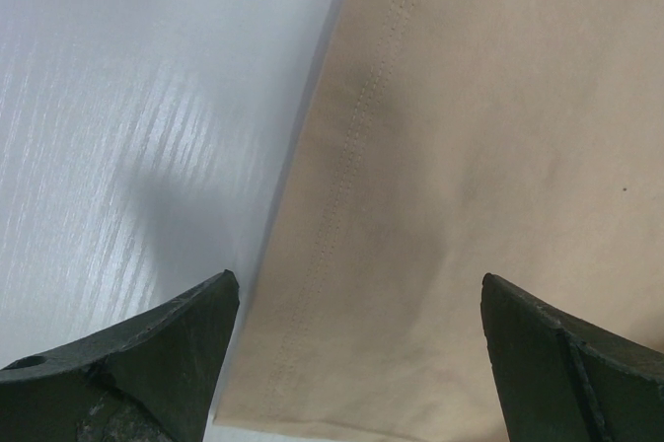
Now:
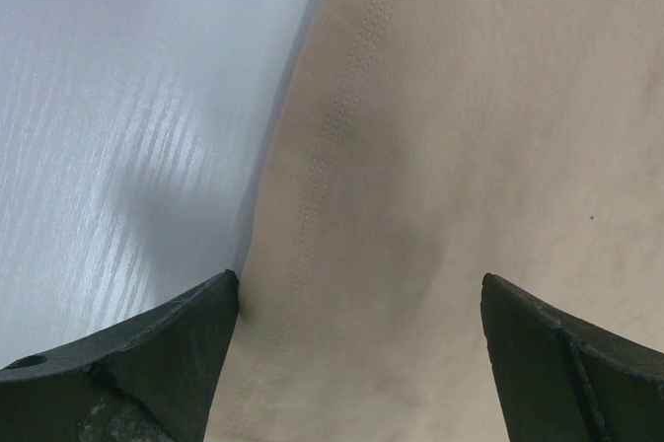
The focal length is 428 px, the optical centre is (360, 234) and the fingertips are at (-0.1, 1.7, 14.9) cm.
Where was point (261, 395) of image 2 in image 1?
[292, 376]
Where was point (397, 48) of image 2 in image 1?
[431, 17]
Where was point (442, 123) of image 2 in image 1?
[475, 94]
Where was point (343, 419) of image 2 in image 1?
[375, 390]
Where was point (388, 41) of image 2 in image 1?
[422, 10]
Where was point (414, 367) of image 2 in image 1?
[446, 340]
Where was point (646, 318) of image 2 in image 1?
out of view
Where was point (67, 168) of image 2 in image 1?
[72, 168]
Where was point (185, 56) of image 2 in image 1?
[196, 53]
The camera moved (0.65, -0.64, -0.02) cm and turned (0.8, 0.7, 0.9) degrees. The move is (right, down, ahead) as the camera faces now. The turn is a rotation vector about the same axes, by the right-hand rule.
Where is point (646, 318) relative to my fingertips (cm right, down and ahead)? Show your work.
Match in image 1: out of view, so can't triangulate
Depth by eye ≈ 21.4 cm
Right of the camera ≈ 14.5 cm
Down from the camera ≈ 4.3 cm
From the fingertips = (right, down, depth) − fingertips = (14.5, 4.3, 21.4) − (-0.1, 1.7, 14.9) = (14.6, 2.6, 6.5) cm
If I closed now, would that point be between the fingertips? no
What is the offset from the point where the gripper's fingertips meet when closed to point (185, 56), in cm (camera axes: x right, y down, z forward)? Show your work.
Match in image 1: (196, 53)
Lens distortion: small
Corrected for the turn = (196, 53) rotated by (-0.8, -0.7, -0.9) degrees = (188, 62)
Shift in y = 62 − 56 = 6 px, too small to triangulate
Depth by eye ≈ 13.5 cm
Right of the camera = (x − centre x) × depth / focal length = (185 − 360) × 13.5 / 428 = -5.5 cm
Down from the camera = (y − centre y) × depth / focal length = (56 − 234) × 13.5 / 428 = -5.6 cm
From the fingertips = (right, down, depth) − fingertips = (-5.5, -5.6, 13.5) − (-0.1, 1.7, 14.9) = (-5.4, -7.3, -1.4) cm
If I closed now, would that point be between the fingertips? no
